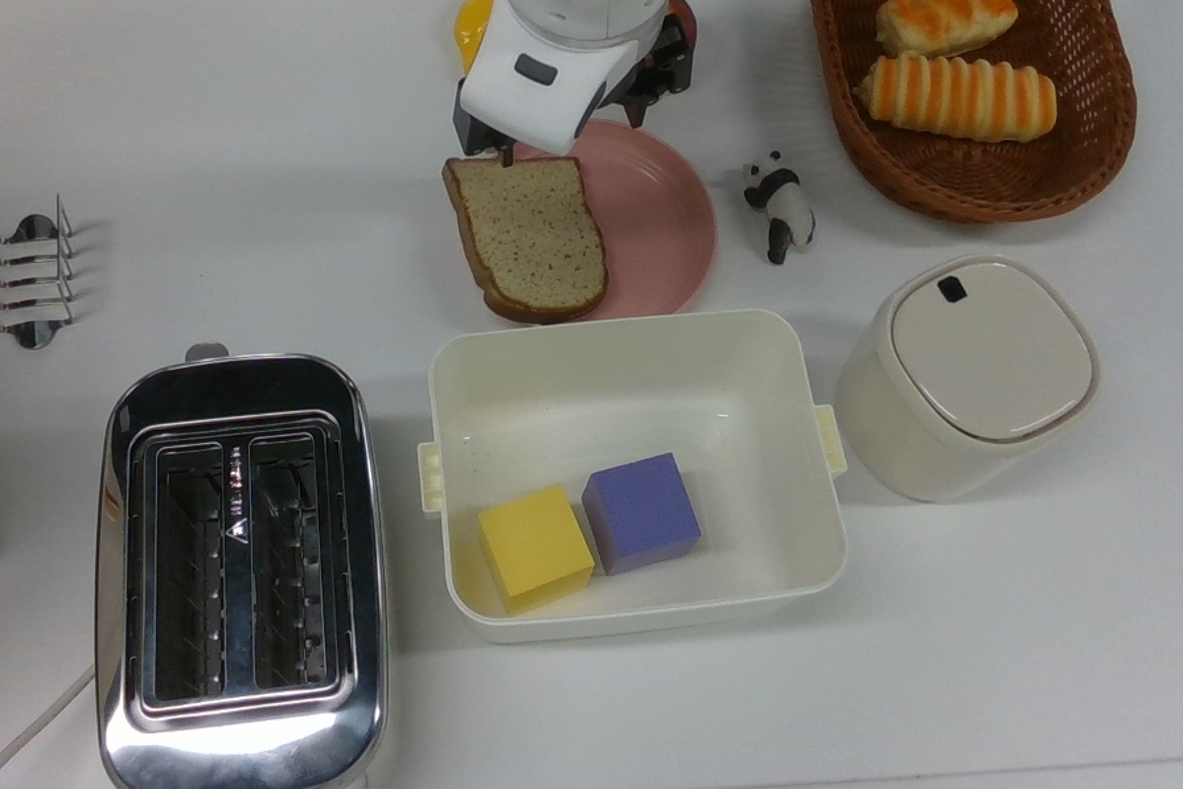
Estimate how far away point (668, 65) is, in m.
0.719
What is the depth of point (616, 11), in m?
0.564
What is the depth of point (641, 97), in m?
0.740
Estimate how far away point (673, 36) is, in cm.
70.9
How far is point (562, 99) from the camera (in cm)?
59.4
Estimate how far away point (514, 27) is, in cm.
59.6
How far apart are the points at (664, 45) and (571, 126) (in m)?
0.146
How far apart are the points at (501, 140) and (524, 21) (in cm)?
16.1
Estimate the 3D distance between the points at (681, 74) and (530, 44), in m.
0.172
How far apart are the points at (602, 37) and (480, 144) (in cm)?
17.6
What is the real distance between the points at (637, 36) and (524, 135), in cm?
7.6
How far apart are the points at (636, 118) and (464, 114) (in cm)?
13.1
